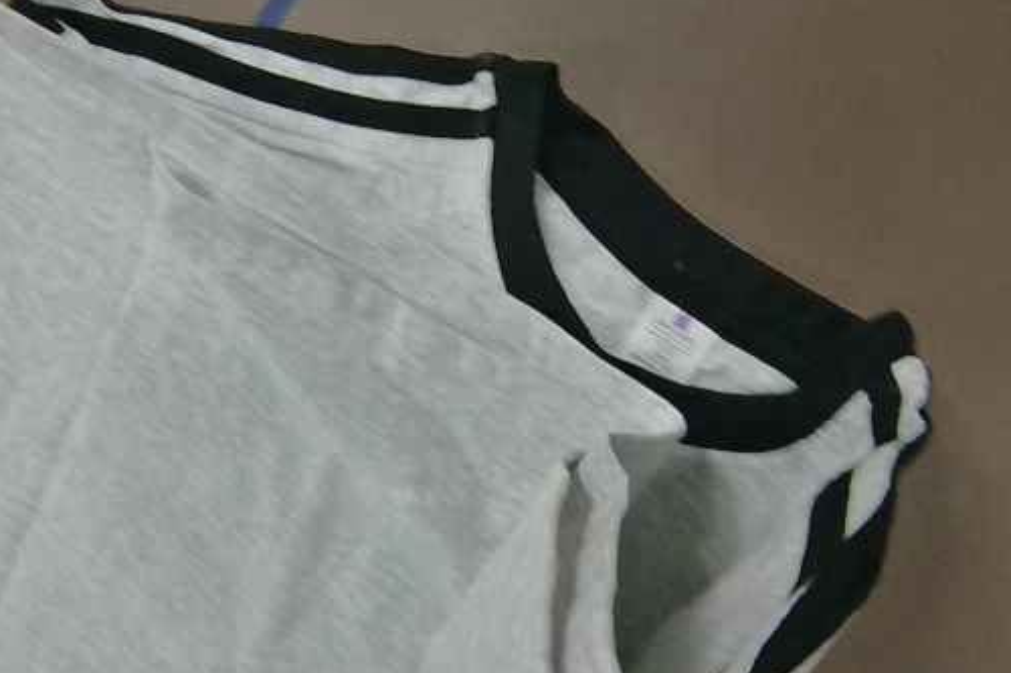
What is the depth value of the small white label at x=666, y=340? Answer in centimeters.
31.4 centimeters

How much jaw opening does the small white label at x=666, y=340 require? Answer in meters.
0.024 meters

